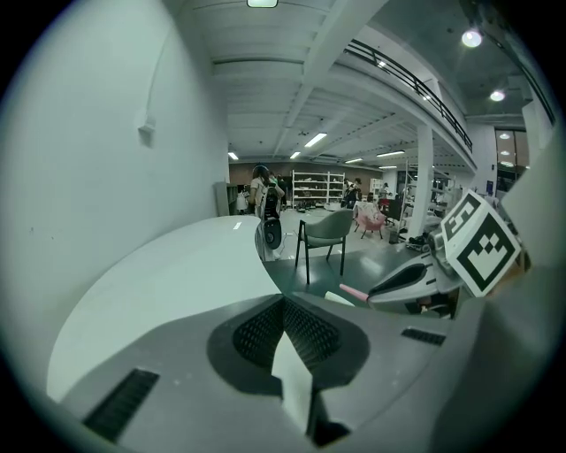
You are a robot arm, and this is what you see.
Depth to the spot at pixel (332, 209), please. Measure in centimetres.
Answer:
502 centimetres
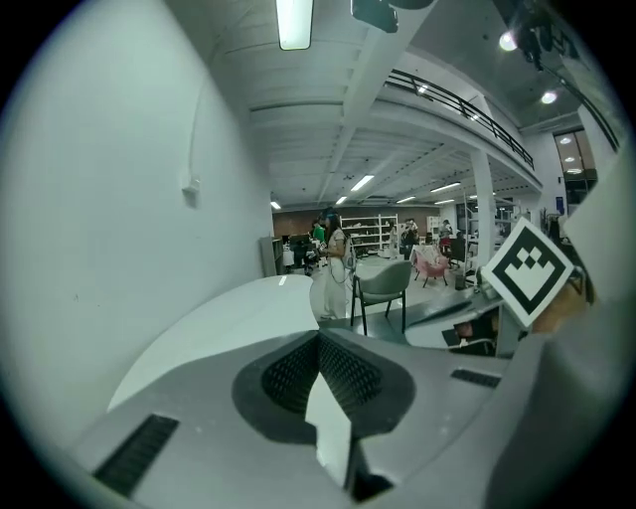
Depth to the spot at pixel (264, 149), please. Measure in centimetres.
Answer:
202 centimetres
